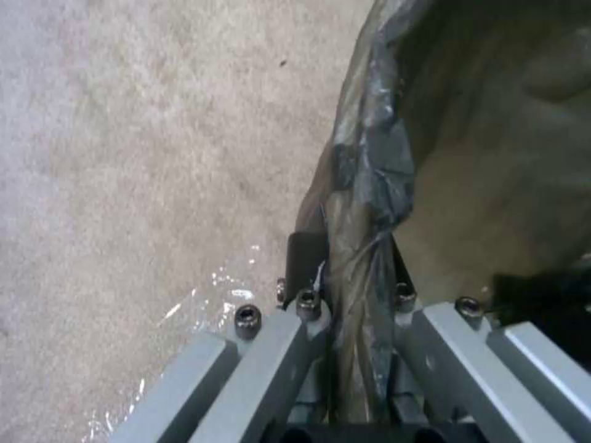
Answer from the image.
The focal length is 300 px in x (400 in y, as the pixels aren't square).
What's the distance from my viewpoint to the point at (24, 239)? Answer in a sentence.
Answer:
In camera coordinates, the point at (24, 239) has a depth of 32.8 cm.
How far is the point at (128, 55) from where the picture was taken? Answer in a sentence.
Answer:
The estimated depth of the point at (128, 55) from the camera is 40.8 cm.
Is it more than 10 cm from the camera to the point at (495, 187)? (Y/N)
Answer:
Y
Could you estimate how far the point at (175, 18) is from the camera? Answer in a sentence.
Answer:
From the lens, the point at (175, 18) is about 43.2 cm away.
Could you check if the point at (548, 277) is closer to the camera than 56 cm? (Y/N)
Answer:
Y
